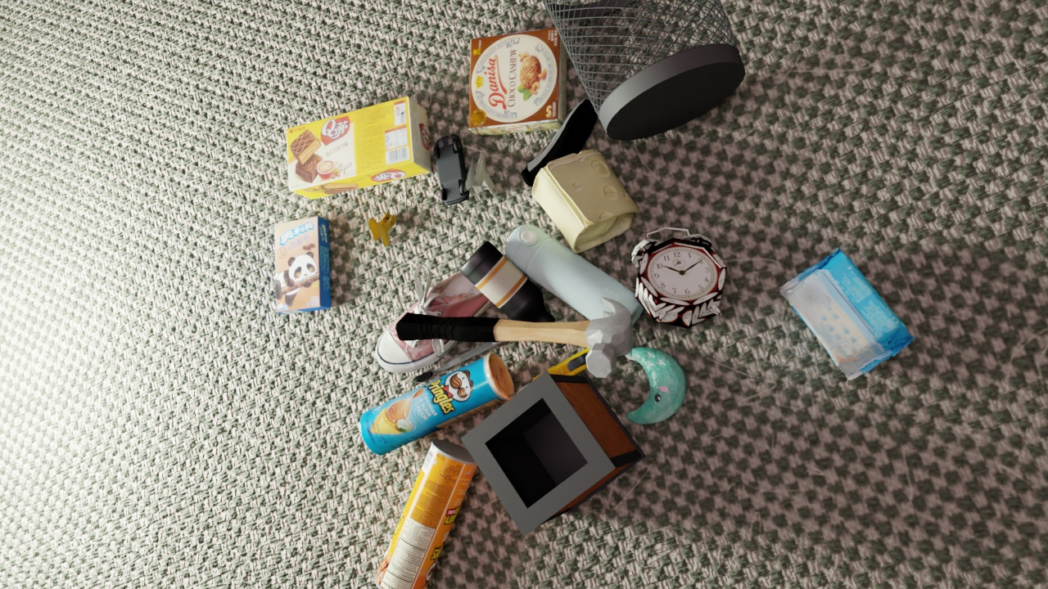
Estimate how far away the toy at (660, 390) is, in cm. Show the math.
Edge pixels: (647, 347), (647, 424)
True span across the view ≈ 10.4 cm
Span in pixels = 424 - 347 = 77 px
Focal length ≈ 750 px
Distance from the camera = focal length · true span / span in pixels = 750 · 10.4 / 77 = 101.3 cm
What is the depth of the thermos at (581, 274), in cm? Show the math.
Edge pixels: (510, 236), (636, 321)
True span across the view ≈ 21.1 cm
Span in pixels = √((636 - 510)² + (321 - 236)²) = 152 px
Distance from the camera = focal length · true span / span in pixels = 750 · 21.1 / 152 = 104.1 cm
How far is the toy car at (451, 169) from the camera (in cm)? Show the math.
Edge pixels: (446, 135), (458, 203)
True span across the view ≈ 10.5 cm
Span in pixels = √((458 - 446)² + (203 - 135)²) = 69 px
Distance from the camera = focal length · true span / span in pixels = 750 · 10.5 / 69 = 114.1 cm
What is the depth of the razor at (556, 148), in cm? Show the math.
Edge pixels: (594, 109), (528, 186)
True span across the view ≈ 14.6 cm
Span in pixels = √((594 - 528)² + (186 - 109)²) = 101 px
Distance from the camera = focal length · true span / span in pixels = 750 · 14.6 / 101 = 108.4 cm
